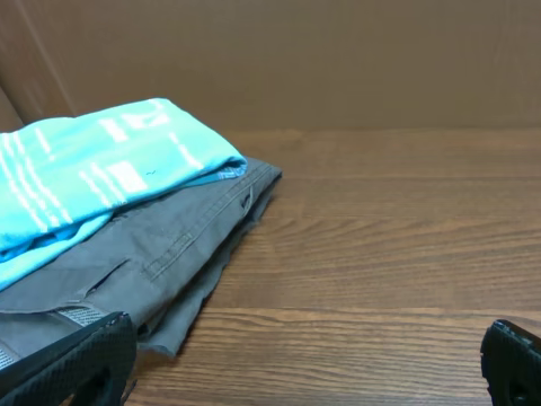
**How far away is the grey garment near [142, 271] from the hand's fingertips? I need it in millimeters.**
Something like 185 millimeters.

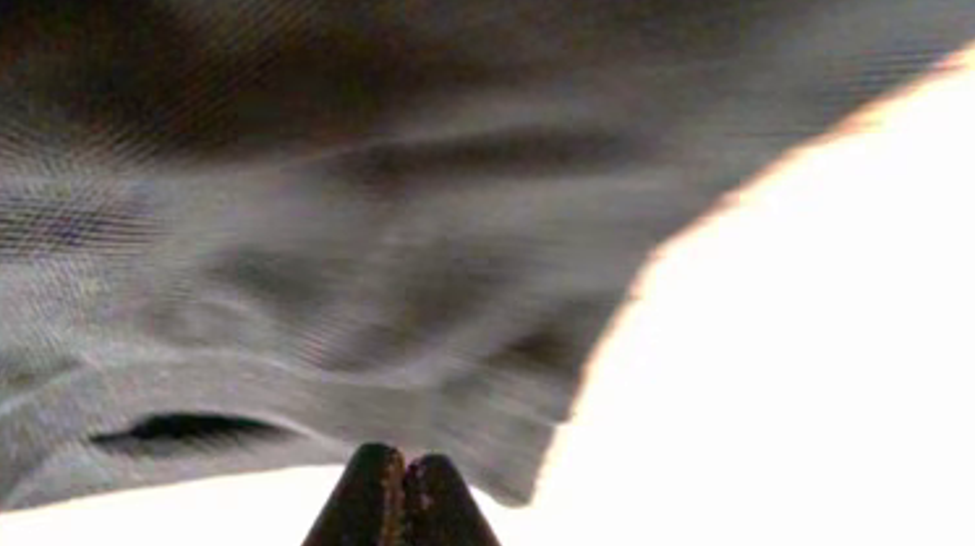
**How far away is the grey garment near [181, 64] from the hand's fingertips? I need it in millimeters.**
Something like 53 millimeters.

